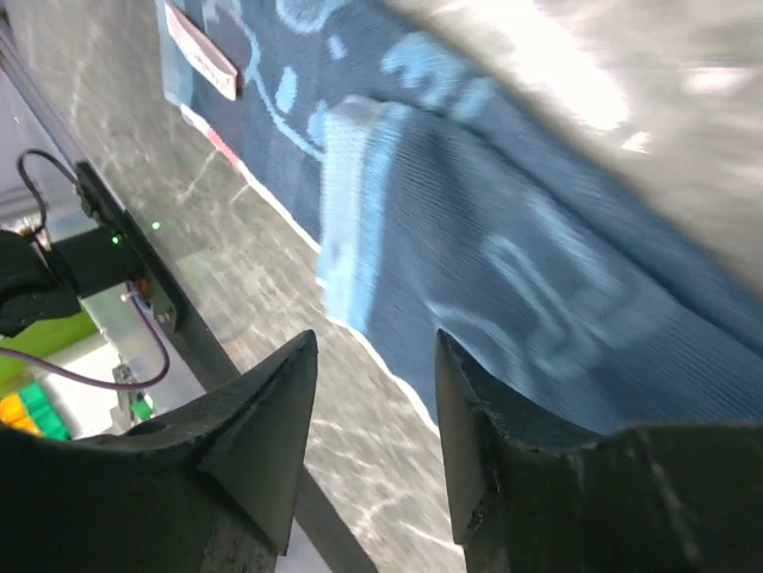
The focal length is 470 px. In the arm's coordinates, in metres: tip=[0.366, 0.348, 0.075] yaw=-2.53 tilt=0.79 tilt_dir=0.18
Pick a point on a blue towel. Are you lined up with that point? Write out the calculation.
Blue towel: pixel (457, 220)
Spot straight below the gripper: (448, 291)
Gap right in the picture ≈ 0.001 m
Gap up in the picture ≈ 0.029 m
Picture right, in the arm's axes = (cos(yaw), sin(yaw)) = (cos(-2.53), sin(-2.53)) = (-0.819, -0.574)
Picture up, in the arm's axes = (-sin(yaw), cos(yaw)) = (0.574, -0.819)
Move = gap right * picture right + gap up * picture up = 0.001 * (-0.819, -0.574) + 0.029 * (0.574, -0.819) = (0.016, -0.024) m
New position = tip + move = (0.366, 0.348) + (0.016, -0.024) = (0.382, 0.324) m
Distance to move = sqrt(0.016^2 + (-0.024)^2) = 0.029 m
Lined up (within 0.02 m)? 0.029 >= 0.02, so no
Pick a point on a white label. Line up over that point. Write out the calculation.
White label: pixel (203, 54)
Spot straight below the gripper: (448, 291)
Gap right in the picture ≈ -0.154 m
Gap up in the picture ≈ 0.068 m
Picture right, in the arm's axes = (cos(yaw), sin(yaw)) = (cos(-2.53), sin(-2.53)) = (-0.819, -0.574)
Picture up, in the arm's axes = (-sin(yaw), cos(yaw)) = (0.574, -0.819)
Move = gap right * picture right + gap up * picture up = -0.154 * (-0.819, -0.574) + 0.068 * (0.574, -0.819) = (0.165, 0.033) m
New position = tip + move = (0.366, 0.348) + (0.165, 0.033) = (0.531, 0.381) m
Distance to move = sqrt(0.165^2 + 0.033^2) = 0.168 m
Lined up before the move (within 0.02 m)? 0.168 >= 0.02, so no
